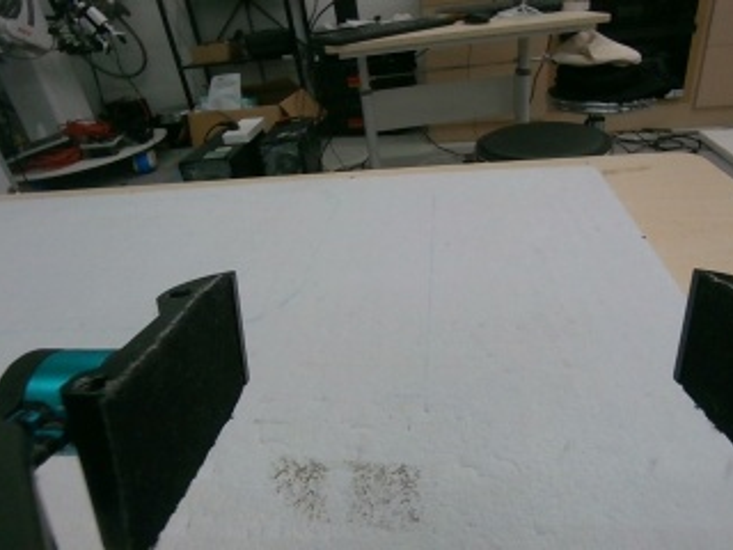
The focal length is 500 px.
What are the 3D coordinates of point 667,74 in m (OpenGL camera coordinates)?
(0.941, 0.628, -1.472)

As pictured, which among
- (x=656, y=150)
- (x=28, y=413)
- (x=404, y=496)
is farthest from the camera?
(x=656, y=150)

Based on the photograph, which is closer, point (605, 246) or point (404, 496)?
point (404, 496)

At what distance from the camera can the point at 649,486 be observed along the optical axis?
0.147m

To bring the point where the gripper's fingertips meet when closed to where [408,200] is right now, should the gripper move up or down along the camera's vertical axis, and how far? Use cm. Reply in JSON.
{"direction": "up", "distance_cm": 6.1}

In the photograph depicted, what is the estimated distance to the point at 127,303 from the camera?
0.291 metres

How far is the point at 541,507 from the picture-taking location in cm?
14.8

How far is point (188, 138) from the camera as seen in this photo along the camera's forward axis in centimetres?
317.3

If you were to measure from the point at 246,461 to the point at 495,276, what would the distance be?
153mm

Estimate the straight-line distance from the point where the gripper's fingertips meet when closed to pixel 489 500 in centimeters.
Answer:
7.9

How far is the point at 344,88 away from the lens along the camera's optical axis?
2.813 meters

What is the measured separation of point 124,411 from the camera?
6.5cm

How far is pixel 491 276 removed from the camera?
0.862ft

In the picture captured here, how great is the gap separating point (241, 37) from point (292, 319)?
125.61 inches

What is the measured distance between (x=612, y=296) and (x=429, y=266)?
0.097 meters

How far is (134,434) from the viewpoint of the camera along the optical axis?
6.7 cm

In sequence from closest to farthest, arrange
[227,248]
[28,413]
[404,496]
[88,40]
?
[28,413], [404,496], [227,248], [88,40]

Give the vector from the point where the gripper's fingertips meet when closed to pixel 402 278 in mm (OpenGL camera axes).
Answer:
(2, 4, -162)

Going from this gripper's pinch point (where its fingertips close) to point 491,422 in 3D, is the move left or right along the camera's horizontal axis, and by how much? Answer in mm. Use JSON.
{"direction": "right", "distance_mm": 27}

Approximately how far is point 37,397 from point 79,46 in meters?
3.134

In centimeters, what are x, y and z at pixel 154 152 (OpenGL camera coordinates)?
(-129.2, 75.3, -316.1)

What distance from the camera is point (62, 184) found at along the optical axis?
8.861 ft

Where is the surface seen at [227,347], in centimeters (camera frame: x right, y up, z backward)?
(-2.5, -1.3, -9.5)

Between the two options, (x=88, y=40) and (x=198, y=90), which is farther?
(x=198, y=90)

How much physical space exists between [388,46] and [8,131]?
89.35 inches

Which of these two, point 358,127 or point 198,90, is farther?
point 198,90

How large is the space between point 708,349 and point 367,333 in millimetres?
161
